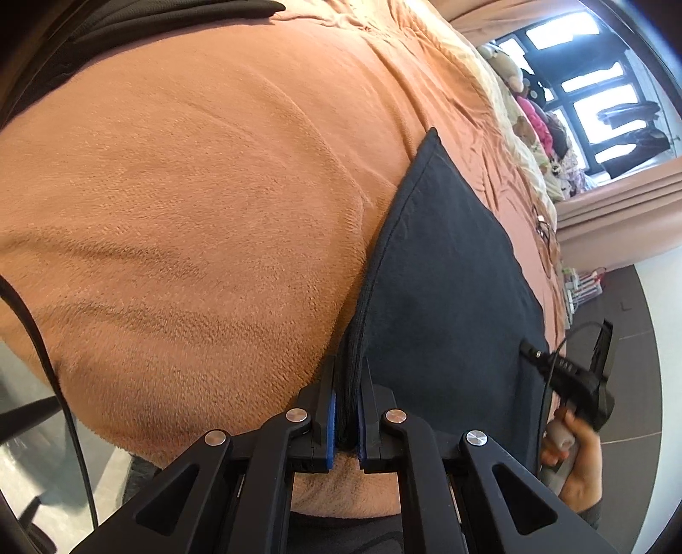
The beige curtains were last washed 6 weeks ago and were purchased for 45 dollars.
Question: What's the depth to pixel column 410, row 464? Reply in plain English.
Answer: 5.5 centimeters, roughly.

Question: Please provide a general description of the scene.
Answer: The photo shows a black cloth spread over an orange blanket, with a gripper holding the near edge of the cloth. On the right, a person's hand holds another black device beside the cloth. In the background, there are plush toys, beige curtains and dark garments hanging before a bright window.

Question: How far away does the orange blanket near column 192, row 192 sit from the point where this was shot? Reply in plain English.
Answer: Somewhere near 9.7 centimeters.

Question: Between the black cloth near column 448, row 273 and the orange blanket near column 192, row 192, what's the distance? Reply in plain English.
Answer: approx 19.3 centimeters

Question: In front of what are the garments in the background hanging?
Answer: The garments are hanging in front of a bright window with a dark frame.

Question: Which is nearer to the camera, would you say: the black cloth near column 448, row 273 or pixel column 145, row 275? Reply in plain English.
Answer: Closer: pixel column 145, row 275

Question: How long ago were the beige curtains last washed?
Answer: The beige curtains were last washed 6 weeks ago.

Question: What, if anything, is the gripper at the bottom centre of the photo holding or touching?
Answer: The gripper is holding the edge of a black cloth between its jaws.

